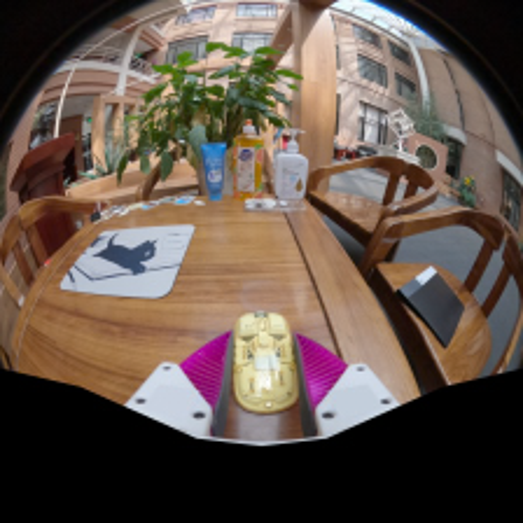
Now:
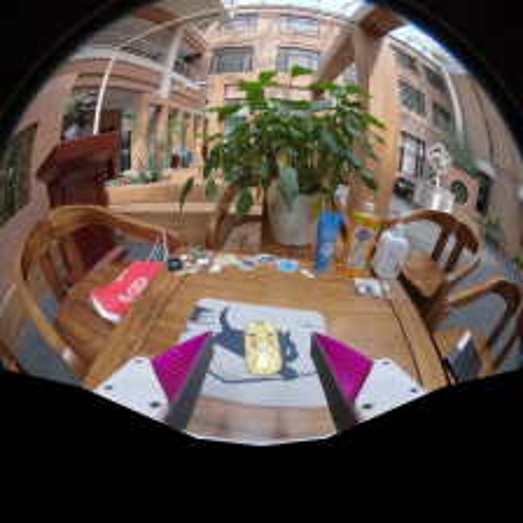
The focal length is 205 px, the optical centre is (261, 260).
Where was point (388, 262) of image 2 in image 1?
[286, 180]
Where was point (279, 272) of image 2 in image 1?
[174, 205]
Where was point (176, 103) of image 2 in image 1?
[131, 99]
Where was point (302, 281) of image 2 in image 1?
[192, 208]
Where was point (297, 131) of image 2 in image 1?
[215, 96]
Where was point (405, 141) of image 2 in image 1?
[365, 111]
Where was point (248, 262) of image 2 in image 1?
[151, 204]
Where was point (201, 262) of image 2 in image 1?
[115, 212]
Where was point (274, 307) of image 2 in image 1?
[154, 227]
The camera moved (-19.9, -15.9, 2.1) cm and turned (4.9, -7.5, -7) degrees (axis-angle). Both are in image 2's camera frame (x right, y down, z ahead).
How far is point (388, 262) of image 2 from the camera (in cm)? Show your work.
In image 1: (286, 180)
Lens distortion: too large to triangulate
Estimated depth ≈ 49.3 cm
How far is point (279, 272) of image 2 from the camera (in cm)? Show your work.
In image 1: (174, 205)
Lens distortion: too large to triangulate
Estimated depth ≈ 52.8 cm
